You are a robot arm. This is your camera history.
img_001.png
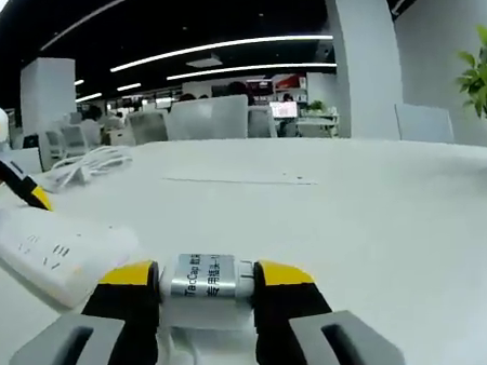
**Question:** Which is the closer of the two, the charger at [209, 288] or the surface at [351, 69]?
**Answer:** The charger at [209, 288].

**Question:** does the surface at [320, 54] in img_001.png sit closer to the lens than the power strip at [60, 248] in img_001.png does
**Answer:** No.

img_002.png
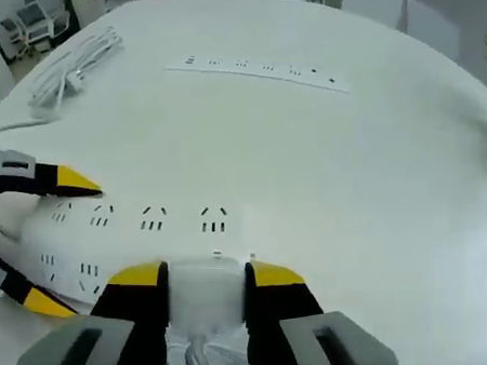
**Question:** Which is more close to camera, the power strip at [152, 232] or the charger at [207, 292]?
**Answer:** The charger.

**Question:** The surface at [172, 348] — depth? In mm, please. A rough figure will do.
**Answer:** 136 mm.

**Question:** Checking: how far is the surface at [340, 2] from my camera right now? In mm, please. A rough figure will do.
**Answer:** 1659 mm.

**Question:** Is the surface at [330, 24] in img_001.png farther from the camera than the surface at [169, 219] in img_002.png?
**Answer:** Yes.

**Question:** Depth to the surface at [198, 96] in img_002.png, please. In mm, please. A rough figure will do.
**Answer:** 270 mm.

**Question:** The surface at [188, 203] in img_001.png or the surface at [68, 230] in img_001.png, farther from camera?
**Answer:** The surface at [188, 203] in img_001.png.

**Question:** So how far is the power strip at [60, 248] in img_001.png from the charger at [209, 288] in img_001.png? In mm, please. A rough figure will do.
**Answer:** 114 mm.

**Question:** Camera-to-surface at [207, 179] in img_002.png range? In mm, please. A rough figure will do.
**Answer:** 208 mm.

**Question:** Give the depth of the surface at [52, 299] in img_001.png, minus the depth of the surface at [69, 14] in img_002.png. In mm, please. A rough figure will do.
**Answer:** -1500 mm.

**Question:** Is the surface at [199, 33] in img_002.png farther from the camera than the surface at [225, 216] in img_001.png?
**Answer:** Yes.

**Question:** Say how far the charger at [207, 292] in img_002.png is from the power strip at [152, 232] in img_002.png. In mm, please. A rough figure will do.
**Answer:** 79 mm.

